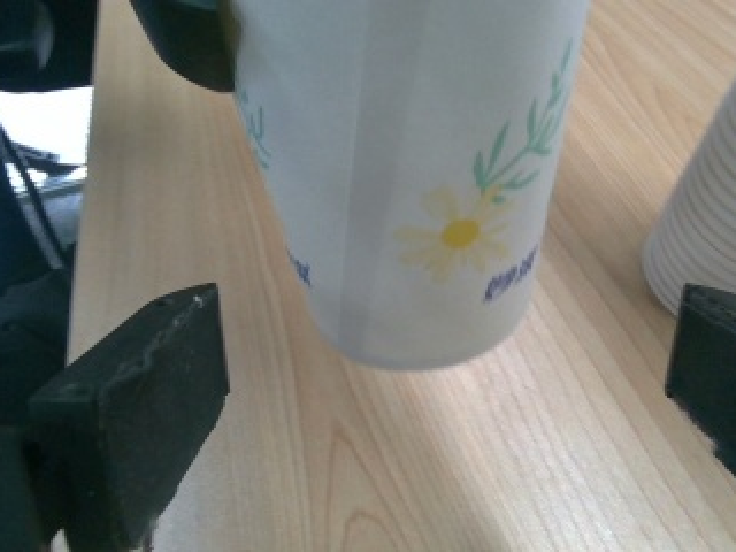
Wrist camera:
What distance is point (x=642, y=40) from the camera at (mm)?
Approx. 321 mm
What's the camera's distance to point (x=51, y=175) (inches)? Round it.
Approx. 50 in
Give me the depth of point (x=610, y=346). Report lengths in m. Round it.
Approx. 0.19 m
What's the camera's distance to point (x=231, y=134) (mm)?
Approx. 296 mm
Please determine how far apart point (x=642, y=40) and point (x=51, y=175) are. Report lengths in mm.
Approx. 1340 mm
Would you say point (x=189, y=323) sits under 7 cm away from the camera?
No
